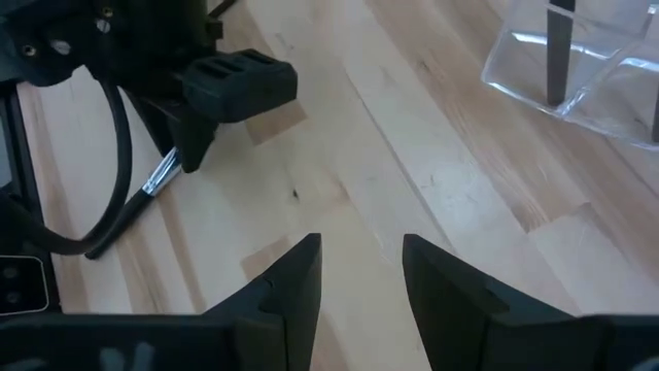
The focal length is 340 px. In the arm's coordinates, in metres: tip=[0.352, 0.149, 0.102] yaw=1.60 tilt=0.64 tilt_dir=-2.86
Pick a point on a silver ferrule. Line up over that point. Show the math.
Silver ferrule: at (168, 169)
Spot straight below the gripper: (378, 260)
Gap right in the image ~ -0.160 m
Gap up in the image ~ 0.068 m
Image right, in the arm's axes = (cos(yaw), sin(yaw)) = (cos(1.60), sin(1.60)) = (-0.029, 1.000)
Image up, in the arm's axes = (-sin(yaw), cos(yaw)) = (-1.000, -0.029)
Move = gap right * image right + gap up * image up = -0.160 * (-0.029, 1.000) + 0.068 * (-1.000, -0.029) = (-0.063, -0.162) m
Goal = tip + move = (0.352, 0.149) + (-0.063, -0.162) = (0.289, -0.013) m
Distance to move = sqrt((-0.063)**2 + (-0.162)**2) = 0.174 m
Already lined up (within 0.02 m)? 0.174 >= 0.02, so no
